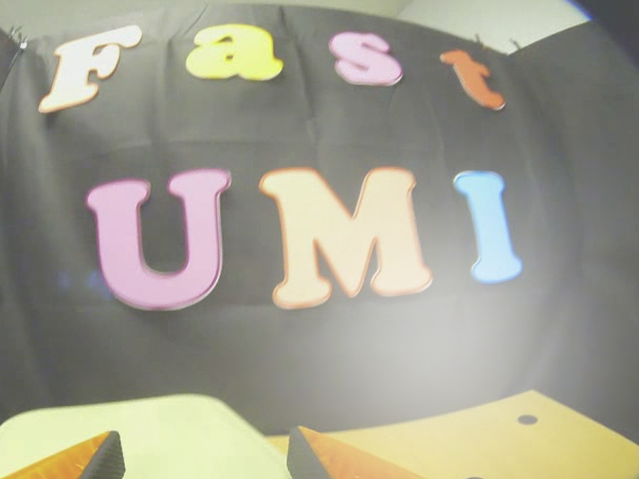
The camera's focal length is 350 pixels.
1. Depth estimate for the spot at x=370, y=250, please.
68.6 cm
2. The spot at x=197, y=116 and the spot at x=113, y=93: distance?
22.6 cm
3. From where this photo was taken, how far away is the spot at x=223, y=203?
63.7 cm
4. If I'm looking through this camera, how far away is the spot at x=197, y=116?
65.5 cm
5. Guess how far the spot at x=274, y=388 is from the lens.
60.7 cm
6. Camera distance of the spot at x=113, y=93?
61.6 cm
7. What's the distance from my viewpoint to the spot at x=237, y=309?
61.4 cm
